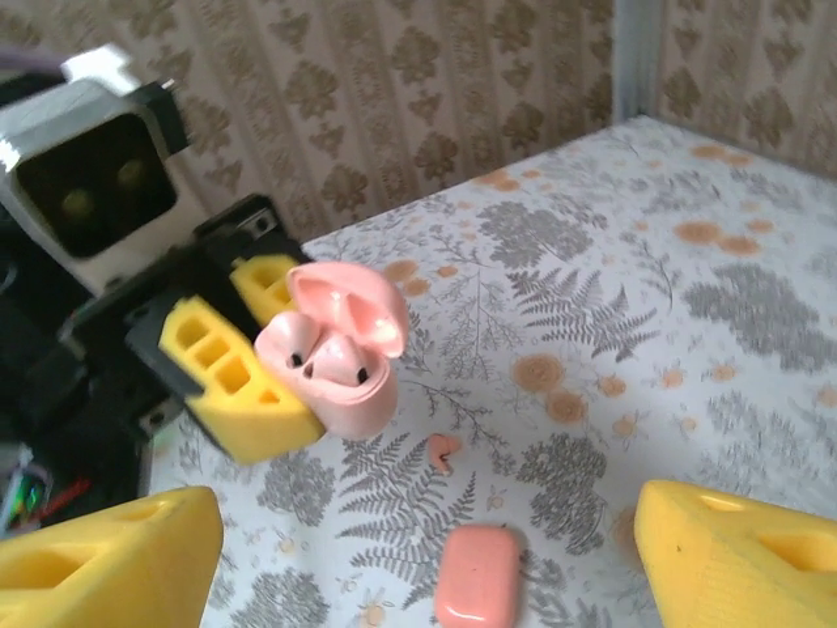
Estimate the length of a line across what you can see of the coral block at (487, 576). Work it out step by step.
Real size ≈ 4.4 cm
Edges: (440, 576), (519, 576)
Apparent size = 519 - 440 = 79 px
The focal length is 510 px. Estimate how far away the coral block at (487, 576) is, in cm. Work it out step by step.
Distance from the camera = focal length * real size / apparent size = 510 * 4.4 / 79 = 28.4 cm
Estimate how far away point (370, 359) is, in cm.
14.4
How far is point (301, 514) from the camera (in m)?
0.357
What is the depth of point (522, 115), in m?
0.755
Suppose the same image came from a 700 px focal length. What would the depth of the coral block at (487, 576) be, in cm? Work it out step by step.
Distance from the camera = focal length * real size / apparent size = 700 * 4.4 / 79 = 39.0 cm
